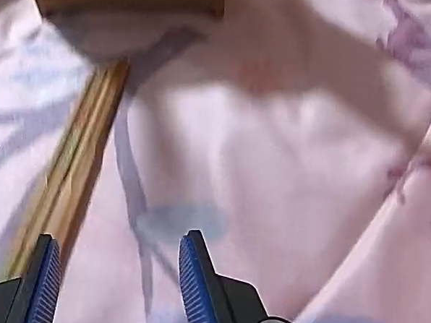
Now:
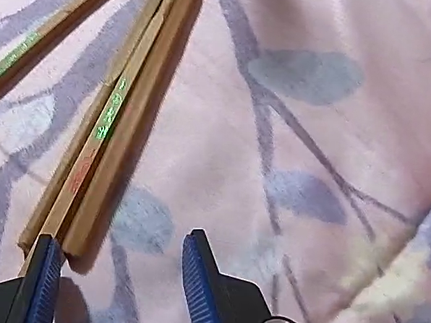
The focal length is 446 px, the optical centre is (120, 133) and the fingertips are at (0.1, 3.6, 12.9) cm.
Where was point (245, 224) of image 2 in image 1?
out of view
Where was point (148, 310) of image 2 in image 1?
out of view
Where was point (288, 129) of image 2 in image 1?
[166, 276]
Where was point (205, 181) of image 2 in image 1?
out of view
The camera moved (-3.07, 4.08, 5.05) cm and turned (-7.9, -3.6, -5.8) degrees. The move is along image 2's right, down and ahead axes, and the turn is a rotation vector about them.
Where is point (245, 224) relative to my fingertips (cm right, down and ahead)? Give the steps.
Match in image 1: out of view, so can't triangulate
Depth: about 13.0 cm
Right of the camera: about 3.8 cm
Down from the camera: about 2.7 cm
From the fingertips = (right, down, depth) - fingertips = (3.8, 2.7, 13.0) - (0.1, 3.6, 12.9) = (3.7, -0.9, 0.1) cm
Between the fingers? maybe
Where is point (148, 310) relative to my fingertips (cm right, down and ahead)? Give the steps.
Match in image 1: out of view, so can't triangulate
Depth: about 12.0 cm
Right of the camera: about 0.8 cm
Down from the camera: about 5.0 cm
From the fingertips = (right, down, depth) - fingertips = (0.8, 5.0, 12.0) - (0.1, 3.6, 12.9) = (0.7, 1.4, -0.9) cm
Between the fingers? maybe
